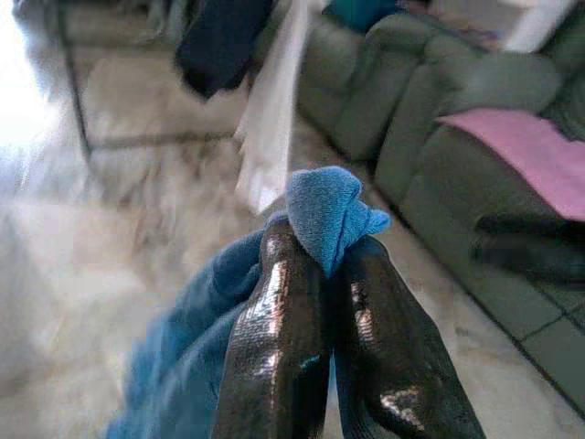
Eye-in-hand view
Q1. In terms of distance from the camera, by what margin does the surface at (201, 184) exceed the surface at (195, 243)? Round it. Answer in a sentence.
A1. Compared with the surface at (195, 243), the surface at (201, 184) is farther from the lens by 18 cm.

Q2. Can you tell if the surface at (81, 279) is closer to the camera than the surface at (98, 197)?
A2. Yes.

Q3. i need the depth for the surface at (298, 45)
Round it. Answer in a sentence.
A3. The estimated depth of the surface at (298, 45) from the camera is 80 cm.

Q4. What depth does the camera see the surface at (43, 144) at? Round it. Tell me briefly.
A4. The depth of the surface at (43, 144) is 110 cm.

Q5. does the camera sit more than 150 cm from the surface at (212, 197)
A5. No.

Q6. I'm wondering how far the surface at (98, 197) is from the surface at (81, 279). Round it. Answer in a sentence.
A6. Between the surface at (81, 279) and the surface at (98, 197), the distance is 27 cm.

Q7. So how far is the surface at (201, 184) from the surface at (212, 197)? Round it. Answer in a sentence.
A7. The 3D distance between the surface at (201, 184) and the surface at (212, 197) comes to 6 cm.

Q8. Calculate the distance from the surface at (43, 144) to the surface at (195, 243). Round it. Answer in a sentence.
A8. The surface at (43, 144) and the surface at (195, 243) sit about 58 cm from each other.

